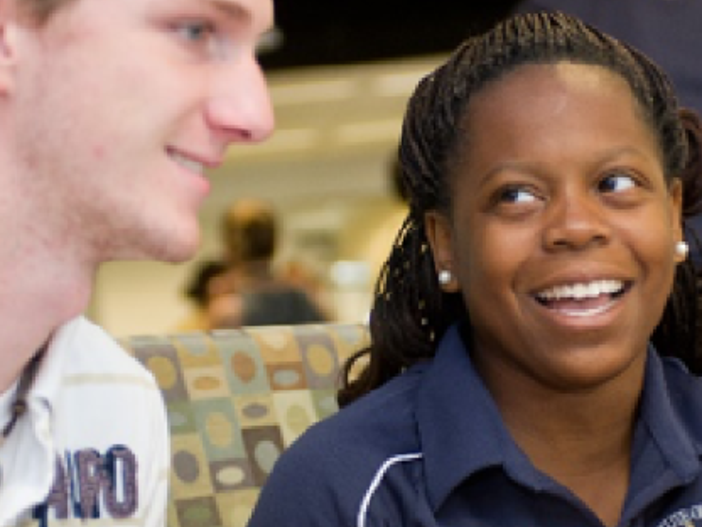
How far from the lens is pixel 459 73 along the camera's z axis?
1.59 meters

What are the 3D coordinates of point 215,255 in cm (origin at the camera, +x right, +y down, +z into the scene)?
(-127, -7, 1711)

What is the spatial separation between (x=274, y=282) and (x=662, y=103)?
3402 millimetres

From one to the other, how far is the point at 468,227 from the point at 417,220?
13cm

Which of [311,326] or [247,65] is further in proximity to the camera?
[311,326]

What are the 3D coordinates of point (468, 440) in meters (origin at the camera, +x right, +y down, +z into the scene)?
(0.09, 0.14, 1.42)

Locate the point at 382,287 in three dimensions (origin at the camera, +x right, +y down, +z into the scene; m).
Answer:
(0.03, 0.02, 1.68)

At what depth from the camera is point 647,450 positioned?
1.48m

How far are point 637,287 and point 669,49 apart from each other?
1004mm

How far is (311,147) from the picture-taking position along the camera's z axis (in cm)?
1693

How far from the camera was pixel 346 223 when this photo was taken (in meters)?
18.2

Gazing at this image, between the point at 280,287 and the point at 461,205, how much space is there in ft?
10.4

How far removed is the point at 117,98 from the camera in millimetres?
1005

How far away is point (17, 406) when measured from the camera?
106cm

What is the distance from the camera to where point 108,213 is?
1018 mm

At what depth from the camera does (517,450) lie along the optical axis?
145 cm

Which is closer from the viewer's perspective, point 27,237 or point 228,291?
point 27,237

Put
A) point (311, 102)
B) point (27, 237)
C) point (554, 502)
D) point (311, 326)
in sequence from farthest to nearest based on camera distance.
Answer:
point (311, 102), point (311, 326), point (554, 502), point (27, 237)

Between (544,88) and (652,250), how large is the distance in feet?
0.54

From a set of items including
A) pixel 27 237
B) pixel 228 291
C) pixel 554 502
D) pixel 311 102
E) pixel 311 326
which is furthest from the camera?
pixel 311 102

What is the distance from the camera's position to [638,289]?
151 centimetres

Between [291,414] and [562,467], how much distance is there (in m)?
0.29

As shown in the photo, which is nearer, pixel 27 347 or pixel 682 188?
pixel 27 347
